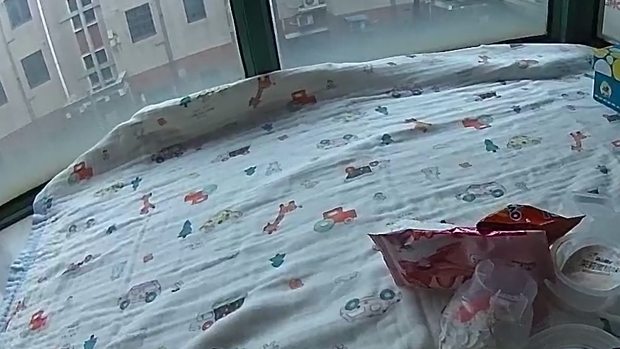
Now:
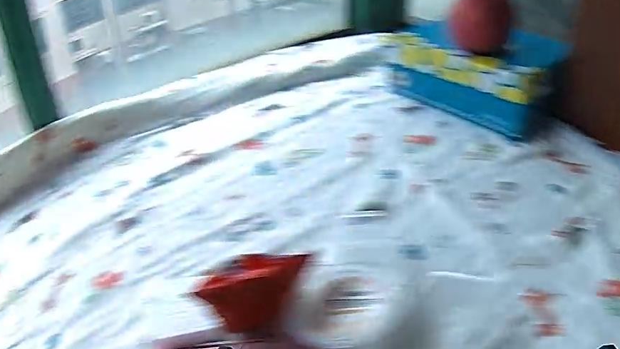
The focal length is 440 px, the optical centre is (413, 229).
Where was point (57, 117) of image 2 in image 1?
[279, 67]
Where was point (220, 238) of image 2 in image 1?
[455, 196]
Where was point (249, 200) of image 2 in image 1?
[479, 169]
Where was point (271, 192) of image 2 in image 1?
[498, 166]
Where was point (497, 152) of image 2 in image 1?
out of view
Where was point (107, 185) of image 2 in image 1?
[329, 135]
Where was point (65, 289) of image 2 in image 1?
[289, 217]
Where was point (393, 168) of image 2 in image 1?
[606, 165]
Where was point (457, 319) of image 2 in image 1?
out of view
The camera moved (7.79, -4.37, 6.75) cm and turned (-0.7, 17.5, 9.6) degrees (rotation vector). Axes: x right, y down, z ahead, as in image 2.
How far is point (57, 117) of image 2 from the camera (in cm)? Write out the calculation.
Same point in image 1: (279, 67)
Lens distortion: too large to triangulate
Depth by eye ≈ 46.1 cm
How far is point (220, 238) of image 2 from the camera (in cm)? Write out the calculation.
Same point in image 1: (455, 196)
Lens distortion: too large to triangulate
Depth by eye ≈ 38.4 cm
